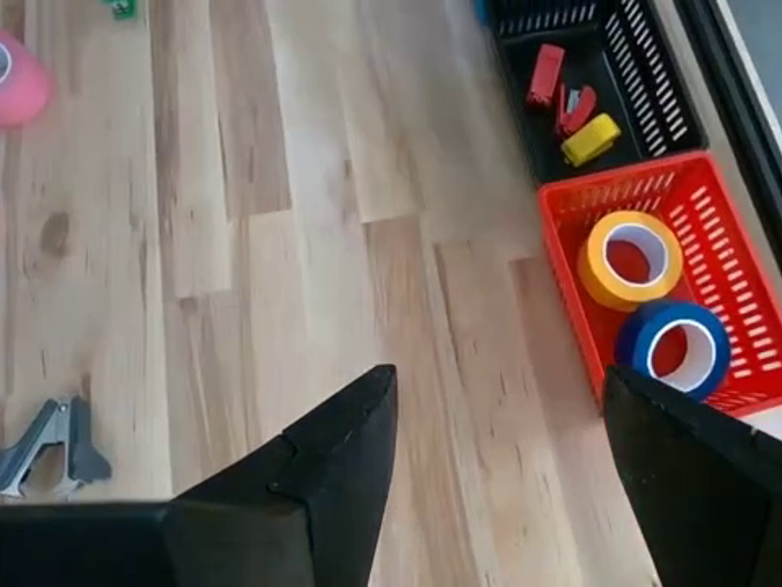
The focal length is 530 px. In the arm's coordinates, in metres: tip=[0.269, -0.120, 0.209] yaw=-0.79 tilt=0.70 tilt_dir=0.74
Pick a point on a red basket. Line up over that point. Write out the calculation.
Red basket: at (670, 188)
Spot straight below the gripper: (459, 446)
Error right in the picture ≈ 0.135 m
Error up in the picture ≈ 0.160 m
Picture right, in the arm's axes = (cos(yaw), sin(yaw)) = (cos(-0.79), sin(-0.79)) = (0.704, -0.710)
Picture up, in the arm's axes = (-sin(yaw), cos(yaw)) = (0.710, 0.704)
Move = error right × picture right + error up × picture up = 0.135 × (0.704, -0.710) + 0.160 × (0.710, 0.704) = (0.209, 0.017) m
Target = tip + move = (0.269, -0.120) + (0.209, 0.017) = (0.478, -0.103) m
Length of the move = √(0.209² + 0.017²) = 0.210 m
Lined up before moving (within 0.02 m)? 0.210 ≥ 0.02, so no
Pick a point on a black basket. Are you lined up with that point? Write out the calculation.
Black basket: at (619, 59)
Spot straight below the gripper: (459, 446)
Error right in the picture ≈ 0.117 m
Error up in the picture ≈ 0.274 m
Picture right, in the arm's axes = (cos(yaw), sin(yaw)) = (cos(-0.79), sin(-0.79)) = (0.704, -0.710)
Picture up, in the arm's axes = (-sin(yaw), cos(yaw)) = (0.710, 0.704)
Move = error right × picture right + error up × picture up = 0.117 × (0.704, -0.710) + 0.274 × (0.710, 0.704) = (0.277, 0.110) m
Target = tip + move = (0.269, -0.120) + (0.277, 0.110) = (0.546, -0.010) m
Length of the move = √(0.277² + 0.110²) = 0.298 m
Lined up (within 0.02 m)? 0.298 ≥ 0.02, so no
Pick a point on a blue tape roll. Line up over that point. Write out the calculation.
Blue tape roll: at (667, 315)
Spot straight below the gripper: (459, 446)
Error right in the picture ≈ 0.116 m
Error up in the picture ≈ 0.071 m
Picture right, in the arm's axes = (cos(yaw), sin(yaw)) = (cos(-0.79), sin(-0.79)) = (0.704, -0.710)
Picture up, in the arm's axes = (-sin(yaw), cos(yaw)) = (0.710, 0.704)
Move = error right × picture right + error up × picture up = 0.116 × (0.704, -0.710) + 0.071 × (0.710, 0.704) = (0.132, -0.032) m
Target = tip + move = (0.269, -0.120) + (0.132, -0.032) = (0.401, -0.152) m
Length of the move = √(0.132² + (-0.032)²) = 0.136 m
Lined up before moving (within 0.02 m)? 0.136 ≥ 0.02, so no
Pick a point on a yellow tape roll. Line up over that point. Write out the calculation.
Yellow tape roll: at (634, 227)
Spot straight below the gripper: (459, 446)
Error right in the picture ≈ 0.110 m
Error up in the picture ≈ 0.134 m
Picture right, in the arm's axes = (cos(yaw), sin(yaw)) = (cos(-0.79), sin(-0.79)) = (0.704, -0.710)
Picture up, in the arm's axes = (-sin(yaw), cos(yaw)) = (0.710, 0.704)
Move = error right × picture right + error up × picture up = 0.110 × (0.704, -0.710) + 0.134 × (0.710, 0.704) = (0.173, 0.016) m
Target = tip + move = (0.269, -0.120) + (0.173, 0.016) = (0.442, -0.104) m
Length of the move = √(0.173² + 0.016²) = 0.174 m
Lined up before moving (within 0.02 m)? 0.174 ≥ 0.02, so no
